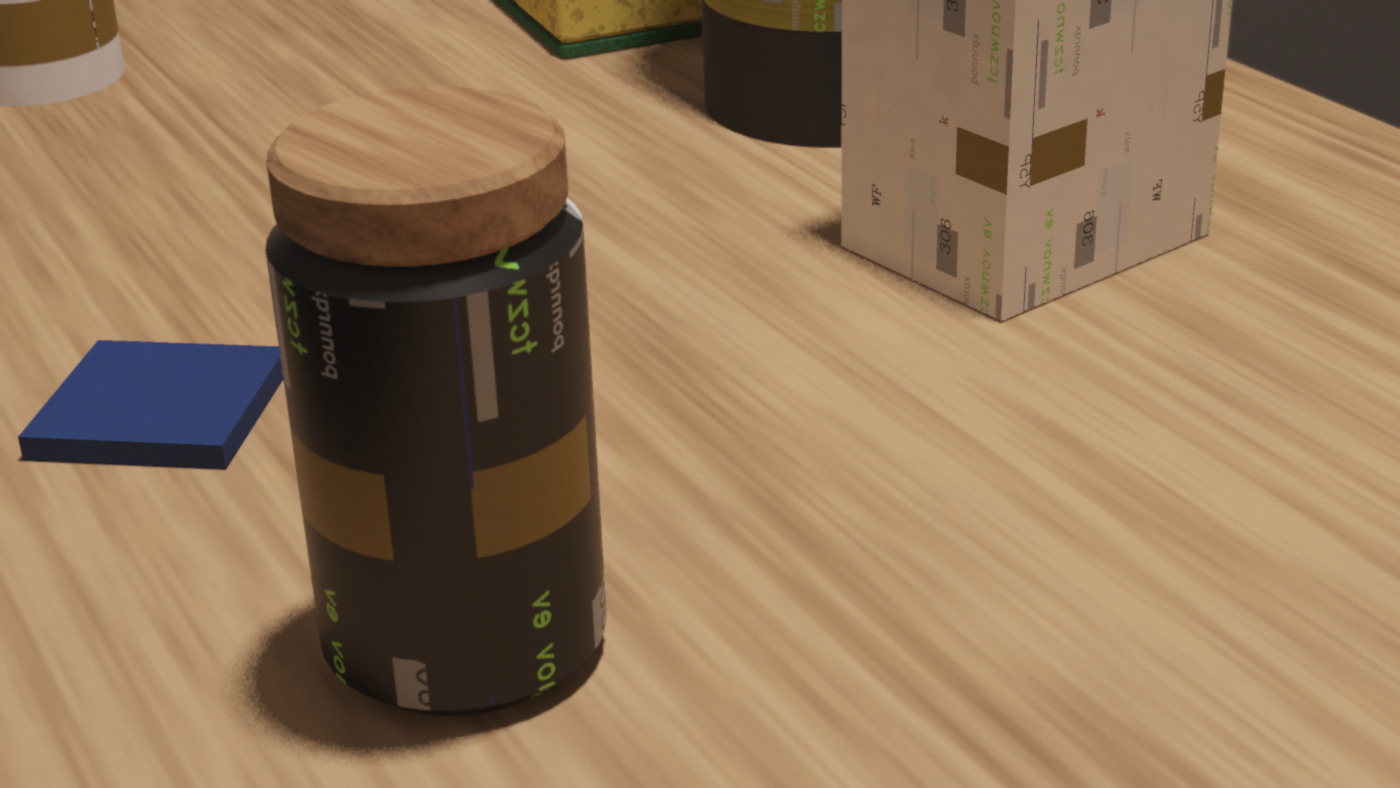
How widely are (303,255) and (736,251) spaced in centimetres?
25.2

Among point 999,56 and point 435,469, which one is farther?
point 999,56

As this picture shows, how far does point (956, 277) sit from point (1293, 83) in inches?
105.78

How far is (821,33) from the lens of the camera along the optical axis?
676 mm

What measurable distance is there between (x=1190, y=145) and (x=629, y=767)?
11.17 inches

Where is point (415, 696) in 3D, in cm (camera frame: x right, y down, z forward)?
(-5.7, 6.1, 42.2)

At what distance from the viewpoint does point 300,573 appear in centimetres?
47.9

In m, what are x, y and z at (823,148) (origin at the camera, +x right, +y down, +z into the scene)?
(0.041, -0.081, 0.694)

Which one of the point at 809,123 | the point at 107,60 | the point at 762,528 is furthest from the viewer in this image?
the point at 107,60

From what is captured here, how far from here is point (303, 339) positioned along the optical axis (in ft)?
1.288

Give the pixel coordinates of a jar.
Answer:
(439, 394)

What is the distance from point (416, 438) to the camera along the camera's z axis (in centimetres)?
39.3

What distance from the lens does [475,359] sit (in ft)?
1.270

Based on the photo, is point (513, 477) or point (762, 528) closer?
point (513, 477)

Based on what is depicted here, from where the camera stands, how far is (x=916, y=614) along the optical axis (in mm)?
458

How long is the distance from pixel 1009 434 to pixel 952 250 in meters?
0.078

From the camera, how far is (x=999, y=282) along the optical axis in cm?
57.4

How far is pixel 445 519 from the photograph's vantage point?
40.1 centimetres
